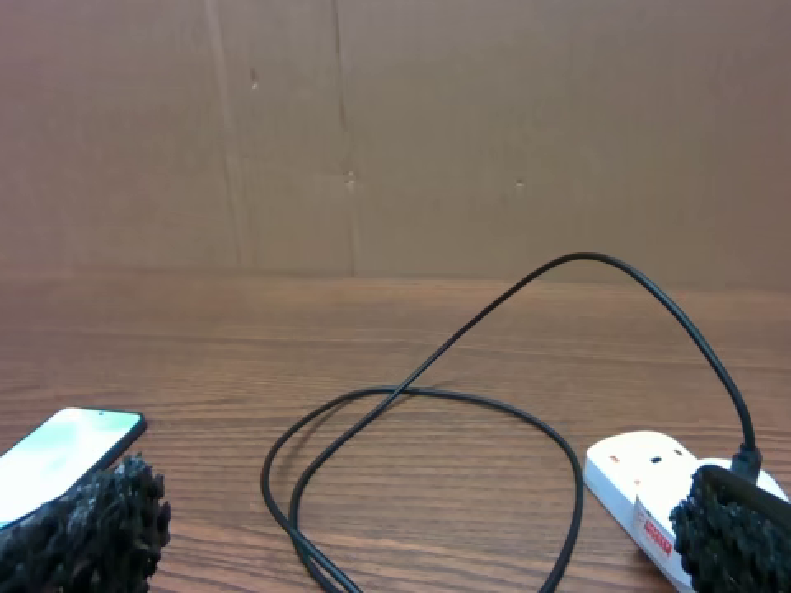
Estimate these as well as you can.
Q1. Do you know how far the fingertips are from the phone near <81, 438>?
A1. around 38.1 cm

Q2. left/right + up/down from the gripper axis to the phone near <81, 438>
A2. left: 24.9 cm; down: 17.9 cm

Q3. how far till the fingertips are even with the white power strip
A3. around 17.5 cm

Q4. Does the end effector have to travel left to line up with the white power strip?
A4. nope

